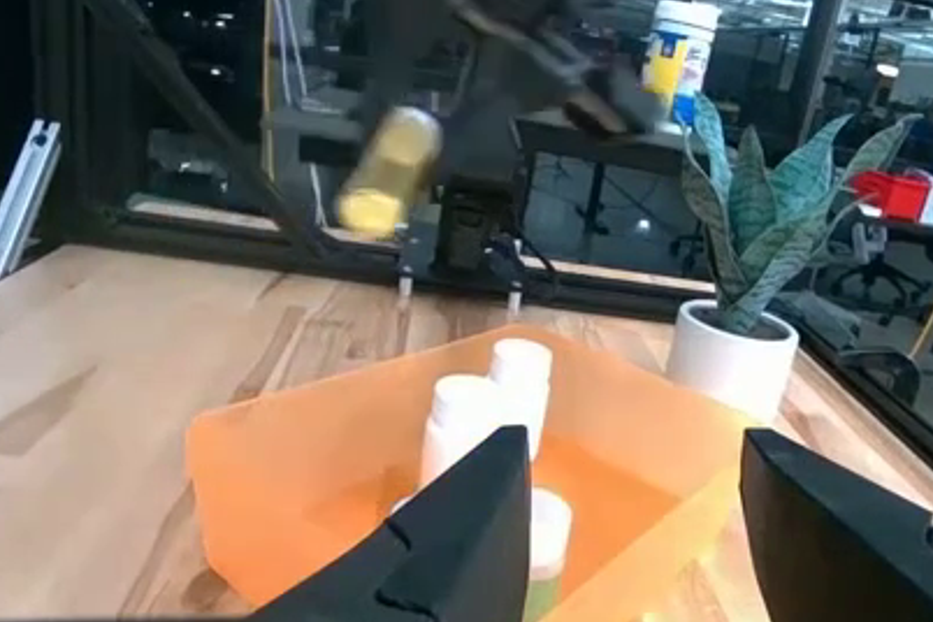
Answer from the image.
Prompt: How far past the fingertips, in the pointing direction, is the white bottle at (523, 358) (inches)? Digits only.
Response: 10.5

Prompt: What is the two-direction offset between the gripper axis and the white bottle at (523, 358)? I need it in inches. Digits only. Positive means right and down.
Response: [-1.5, 3.9]

